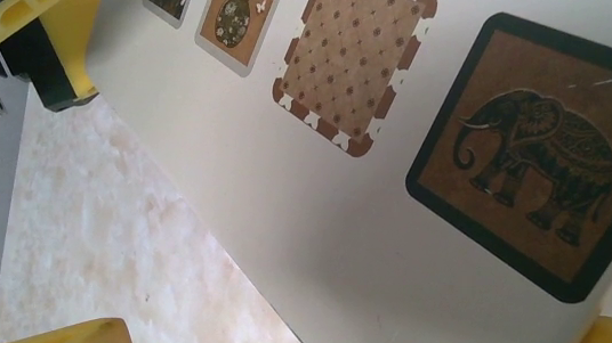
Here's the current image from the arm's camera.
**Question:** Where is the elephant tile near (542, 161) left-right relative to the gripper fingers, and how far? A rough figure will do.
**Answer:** 3 cm right.

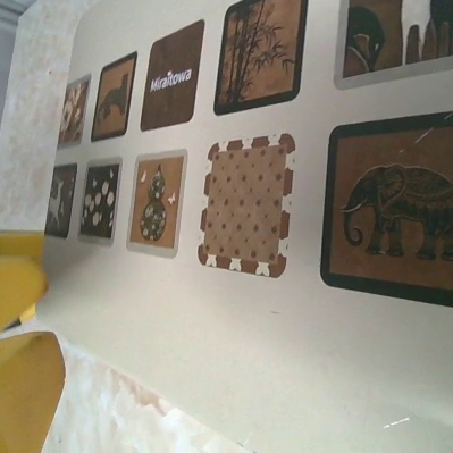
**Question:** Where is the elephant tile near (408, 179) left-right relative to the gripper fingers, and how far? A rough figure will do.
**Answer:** 3 cm right.

